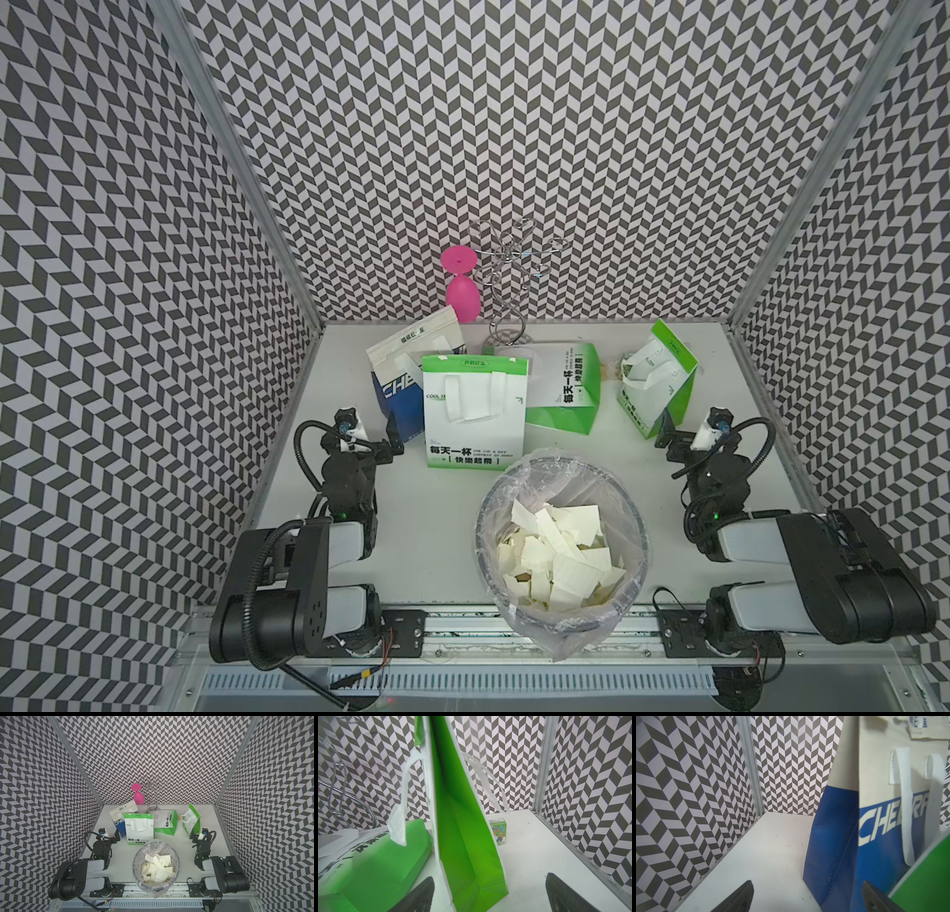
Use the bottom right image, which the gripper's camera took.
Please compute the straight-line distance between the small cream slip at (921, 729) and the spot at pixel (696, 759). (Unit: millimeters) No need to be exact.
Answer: About 408 millimetres.
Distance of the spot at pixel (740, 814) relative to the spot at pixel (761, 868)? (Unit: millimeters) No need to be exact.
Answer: About 277 millimetres.
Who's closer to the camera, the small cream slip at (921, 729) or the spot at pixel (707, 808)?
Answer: The small cream slip at (921, 729).
